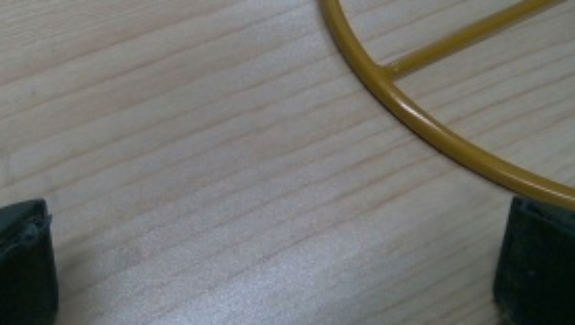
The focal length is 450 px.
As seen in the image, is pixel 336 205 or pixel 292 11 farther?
pixel 292 11

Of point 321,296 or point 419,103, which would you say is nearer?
point 321,296

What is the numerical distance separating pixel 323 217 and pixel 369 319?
29 millimetres

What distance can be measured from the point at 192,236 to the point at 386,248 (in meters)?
0.051

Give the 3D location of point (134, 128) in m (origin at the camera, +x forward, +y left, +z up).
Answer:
(0.131, 0.046, 0.010)

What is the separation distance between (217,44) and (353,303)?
3.62 inches

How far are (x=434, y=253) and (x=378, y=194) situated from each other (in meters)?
0.021

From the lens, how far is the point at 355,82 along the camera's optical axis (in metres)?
0.149

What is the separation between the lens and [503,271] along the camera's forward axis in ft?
0.317

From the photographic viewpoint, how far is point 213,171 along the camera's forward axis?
127mm

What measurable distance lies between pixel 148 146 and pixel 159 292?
43 millimetres

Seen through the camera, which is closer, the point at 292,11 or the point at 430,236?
the point at 430,236

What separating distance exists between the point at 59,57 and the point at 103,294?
82mm

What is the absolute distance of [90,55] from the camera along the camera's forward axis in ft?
0.470

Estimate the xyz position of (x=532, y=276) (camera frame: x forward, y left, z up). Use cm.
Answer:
(9.0, -4.5, -2.1)

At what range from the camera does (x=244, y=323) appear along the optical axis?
10.8 cm

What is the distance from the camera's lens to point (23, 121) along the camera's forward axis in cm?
12.8

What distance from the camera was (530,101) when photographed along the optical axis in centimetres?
15.2

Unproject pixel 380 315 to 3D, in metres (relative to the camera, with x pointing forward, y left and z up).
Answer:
(0.113, -0.023, -0.038)

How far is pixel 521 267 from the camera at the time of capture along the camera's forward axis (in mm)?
92

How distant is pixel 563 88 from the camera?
0.513ft
